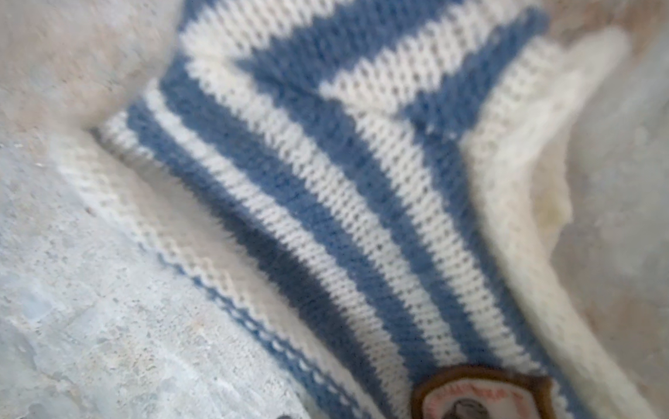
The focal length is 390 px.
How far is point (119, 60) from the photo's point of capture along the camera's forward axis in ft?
0.309

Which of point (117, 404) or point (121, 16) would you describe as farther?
point (117, 404)

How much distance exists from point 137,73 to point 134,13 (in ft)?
0.039

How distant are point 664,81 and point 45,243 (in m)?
0.150

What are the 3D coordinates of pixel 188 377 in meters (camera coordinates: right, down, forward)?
(-0.041, 0.045, 0.115)

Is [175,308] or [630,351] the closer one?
[630,351]

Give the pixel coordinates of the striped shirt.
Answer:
[335, 140]

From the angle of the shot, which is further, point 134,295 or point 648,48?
point 134,295

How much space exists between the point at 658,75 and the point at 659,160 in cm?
1.5

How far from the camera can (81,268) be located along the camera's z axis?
113 millimetres

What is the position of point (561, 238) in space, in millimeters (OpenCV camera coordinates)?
(48, 6, 80)

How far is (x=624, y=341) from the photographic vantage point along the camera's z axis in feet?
0.272

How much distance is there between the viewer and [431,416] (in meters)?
0.091

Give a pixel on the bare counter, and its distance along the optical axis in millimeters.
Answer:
[0,323], 127 millimeters

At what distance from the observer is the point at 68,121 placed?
0.102m

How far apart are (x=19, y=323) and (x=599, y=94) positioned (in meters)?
0.163

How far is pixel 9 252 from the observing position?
11.8cm

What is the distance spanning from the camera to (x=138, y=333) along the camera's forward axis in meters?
0.115

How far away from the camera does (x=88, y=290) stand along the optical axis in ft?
0.377
